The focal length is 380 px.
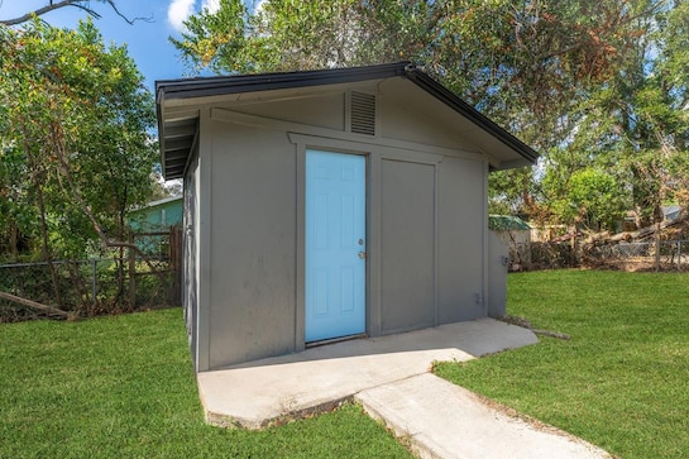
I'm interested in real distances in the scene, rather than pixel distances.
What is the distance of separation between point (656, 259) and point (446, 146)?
34.2 feet

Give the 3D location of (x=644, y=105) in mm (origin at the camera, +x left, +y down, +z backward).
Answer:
(-11199, -4627, -14401)

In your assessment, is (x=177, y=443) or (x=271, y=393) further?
(x=271, y=393)

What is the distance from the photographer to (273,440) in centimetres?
245

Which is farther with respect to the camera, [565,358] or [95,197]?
[95,197]

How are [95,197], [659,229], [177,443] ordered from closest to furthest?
[177,443] → [95,197] → [659,229]

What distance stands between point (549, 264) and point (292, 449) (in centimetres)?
1250

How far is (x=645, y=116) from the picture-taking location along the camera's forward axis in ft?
46.8

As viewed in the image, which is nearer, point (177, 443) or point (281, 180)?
point (177, 443)

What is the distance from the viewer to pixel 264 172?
149 inches

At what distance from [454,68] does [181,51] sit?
22.6ft

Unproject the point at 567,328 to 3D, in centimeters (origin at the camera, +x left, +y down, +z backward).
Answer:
(-305, 135, -526)

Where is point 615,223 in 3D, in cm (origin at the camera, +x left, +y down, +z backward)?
(-1057, -24, -1502)

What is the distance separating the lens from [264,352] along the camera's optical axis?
12.4 ft

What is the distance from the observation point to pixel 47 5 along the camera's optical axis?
10.6 metres

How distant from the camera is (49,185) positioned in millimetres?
6066

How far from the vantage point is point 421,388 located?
3.14 m

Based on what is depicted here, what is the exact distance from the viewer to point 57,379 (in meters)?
3.50

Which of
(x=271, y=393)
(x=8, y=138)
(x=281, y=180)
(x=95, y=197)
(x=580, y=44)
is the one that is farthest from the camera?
(x=580, y=44)

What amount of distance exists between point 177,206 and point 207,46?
6907 millimetres

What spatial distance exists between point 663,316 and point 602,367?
10.5 ft

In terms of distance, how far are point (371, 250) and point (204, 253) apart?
73.3 inches

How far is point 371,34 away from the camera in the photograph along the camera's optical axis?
819cm
